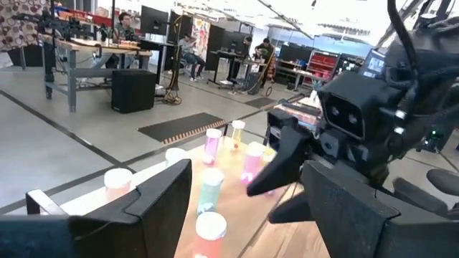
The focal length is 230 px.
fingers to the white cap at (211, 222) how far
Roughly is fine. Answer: I'd put it at 0.12 metres.
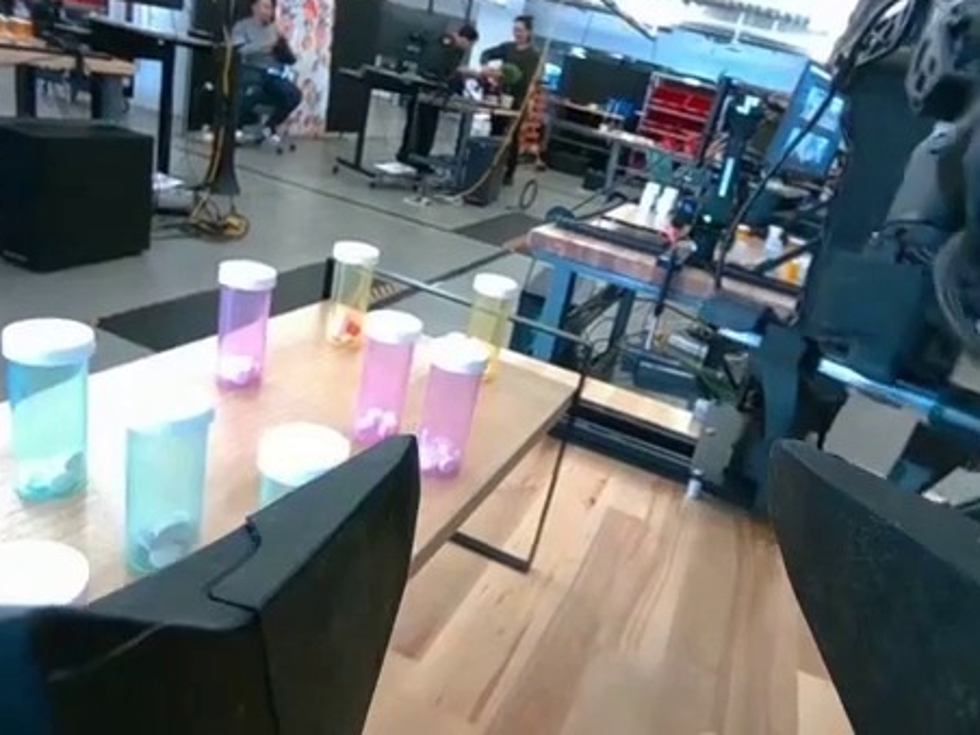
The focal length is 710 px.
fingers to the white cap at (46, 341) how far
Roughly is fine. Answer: I'd put it at 0.22 metres.
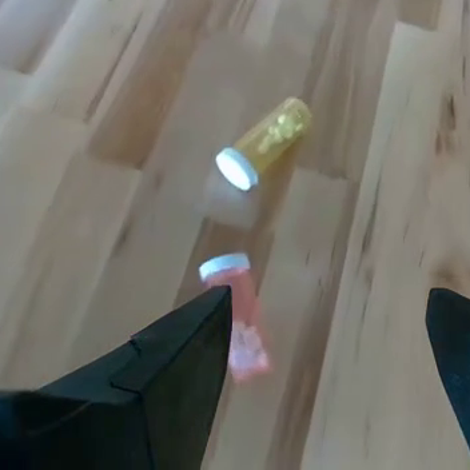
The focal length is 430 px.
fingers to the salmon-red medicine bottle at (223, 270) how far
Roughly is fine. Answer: I'd put it at 0.14 metres.
